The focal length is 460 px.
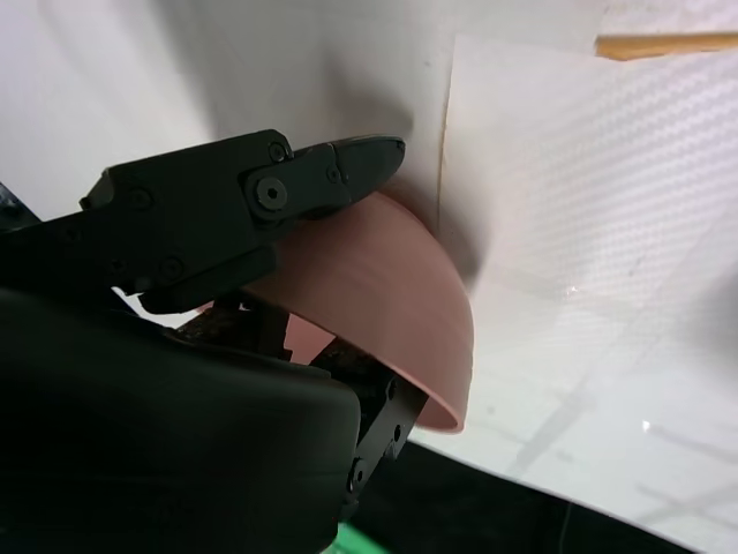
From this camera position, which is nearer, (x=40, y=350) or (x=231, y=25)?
(x=40, y=350)

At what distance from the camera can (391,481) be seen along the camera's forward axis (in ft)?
2.465

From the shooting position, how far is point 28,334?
0.057m

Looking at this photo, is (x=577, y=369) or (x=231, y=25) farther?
(x=577, y=369)

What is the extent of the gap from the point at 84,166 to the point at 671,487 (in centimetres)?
37.3

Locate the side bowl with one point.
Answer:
(381, 300)

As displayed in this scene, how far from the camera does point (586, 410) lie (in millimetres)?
223

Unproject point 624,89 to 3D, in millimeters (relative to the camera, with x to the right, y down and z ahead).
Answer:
(57, -43, 102)

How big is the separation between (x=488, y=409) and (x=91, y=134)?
0.257 metres

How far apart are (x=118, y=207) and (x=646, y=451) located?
0.865 ft

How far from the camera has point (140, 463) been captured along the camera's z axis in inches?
2.54

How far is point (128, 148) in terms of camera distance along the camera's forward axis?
0.691ft

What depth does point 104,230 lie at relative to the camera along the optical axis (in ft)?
0.238

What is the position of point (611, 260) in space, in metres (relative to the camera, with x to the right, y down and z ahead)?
(0.076, -0.006, 0.142)

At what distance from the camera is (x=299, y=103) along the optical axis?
0.147 m

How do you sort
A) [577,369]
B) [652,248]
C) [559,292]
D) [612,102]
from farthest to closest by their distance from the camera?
[577,369], [559,292], [652,248], [612,102]

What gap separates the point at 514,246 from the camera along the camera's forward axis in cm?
15.5

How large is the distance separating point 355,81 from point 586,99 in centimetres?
6.2

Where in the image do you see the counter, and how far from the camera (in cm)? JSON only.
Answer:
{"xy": [577, 231], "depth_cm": 13.9}
